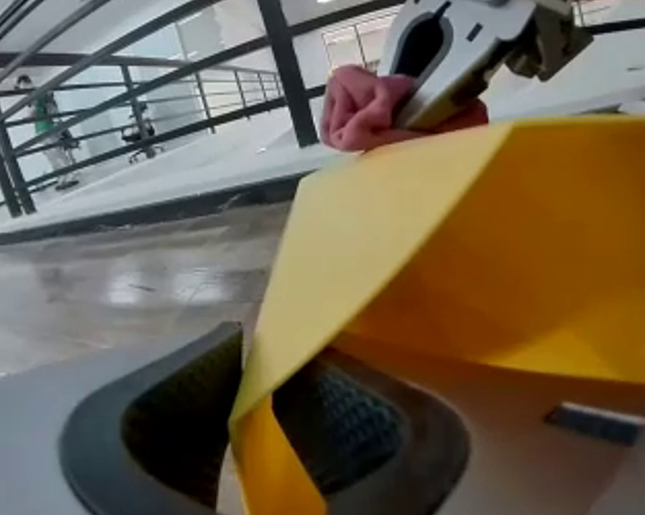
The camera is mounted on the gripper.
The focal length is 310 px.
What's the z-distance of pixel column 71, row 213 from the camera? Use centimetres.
90.5 centimetres.
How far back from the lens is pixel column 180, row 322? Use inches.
16.2 inches.
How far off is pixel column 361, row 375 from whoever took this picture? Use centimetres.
8.3 centimetres.
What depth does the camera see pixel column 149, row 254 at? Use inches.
25.6 inches.
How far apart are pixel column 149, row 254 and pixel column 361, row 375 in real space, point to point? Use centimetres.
69.7 centimetres.
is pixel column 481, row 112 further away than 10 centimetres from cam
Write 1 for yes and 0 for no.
1
